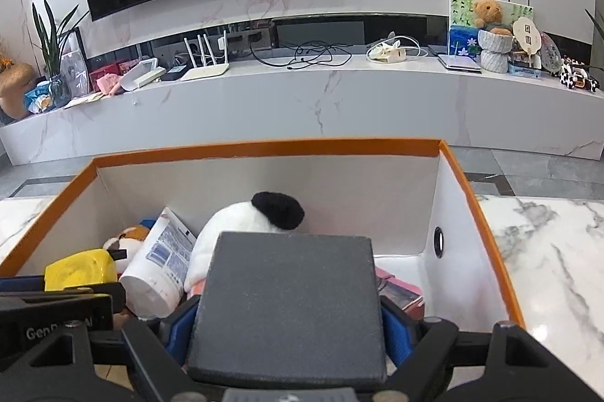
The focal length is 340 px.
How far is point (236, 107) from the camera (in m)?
1.309
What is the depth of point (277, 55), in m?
1.358
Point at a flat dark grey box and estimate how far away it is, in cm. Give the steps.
Location: (290, 308)
Endpoints: (198, 309), (381, 312)
Span in pixels = √((381 - 198)² + (312 - 309)²) = 183 px
True span ≈ 6.3 cm
Distance from the camera = focal length × true span / span in pixels = 340 × 6.3 / 183 = 11.7 cm
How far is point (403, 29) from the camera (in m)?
1.246
